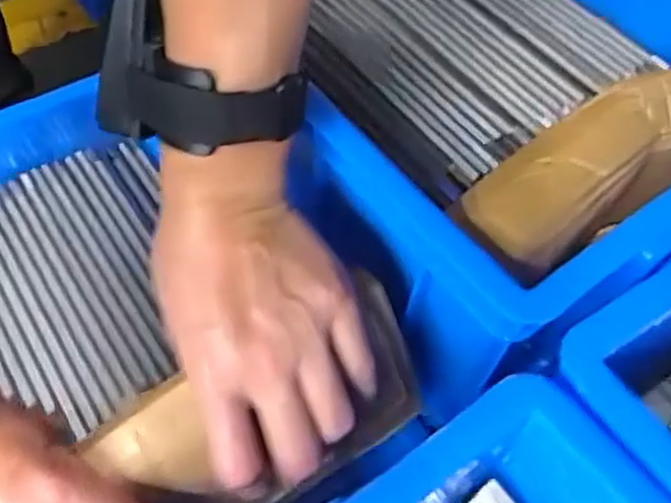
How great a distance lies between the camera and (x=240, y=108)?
0.895ft

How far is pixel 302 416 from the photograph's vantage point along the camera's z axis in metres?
0.287

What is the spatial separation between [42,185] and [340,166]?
0.264 metres

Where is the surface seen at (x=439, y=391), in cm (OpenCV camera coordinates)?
(5.0, 6.7, 36.5)

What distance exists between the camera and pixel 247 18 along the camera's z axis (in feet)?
0.812

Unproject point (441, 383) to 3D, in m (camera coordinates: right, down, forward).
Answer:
(0.050, 0.062, 0.360)

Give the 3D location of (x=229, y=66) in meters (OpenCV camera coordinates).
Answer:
(-0.040, -0.068, 0.260)

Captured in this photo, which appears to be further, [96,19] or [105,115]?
[96,19]

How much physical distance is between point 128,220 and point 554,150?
0.925 ft

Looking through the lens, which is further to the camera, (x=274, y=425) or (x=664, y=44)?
(x=664, y=44)

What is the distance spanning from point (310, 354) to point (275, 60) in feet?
0.373

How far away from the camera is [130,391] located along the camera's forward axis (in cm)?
42.0

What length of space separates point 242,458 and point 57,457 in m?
0.069

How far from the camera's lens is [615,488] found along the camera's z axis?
0.803 ft

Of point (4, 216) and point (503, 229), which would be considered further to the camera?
point (4, 216)

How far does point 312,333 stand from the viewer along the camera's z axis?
0.285 metres

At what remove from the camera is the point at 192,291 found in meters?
0.294

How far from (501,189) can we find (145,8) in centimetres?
17.5

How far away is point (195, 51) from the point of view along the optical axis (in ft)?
0.850

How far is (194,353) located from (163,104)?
3.85 inches

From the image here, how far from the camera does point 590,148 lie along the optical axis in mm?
351

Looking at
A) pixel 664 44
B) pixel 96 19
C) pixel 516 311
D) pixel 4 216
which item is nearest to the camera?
pixel 516 311

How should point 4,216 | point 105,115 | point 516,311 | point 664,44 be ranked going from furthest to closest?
point 4,216, point 664,44, point 105,115, point 516,311
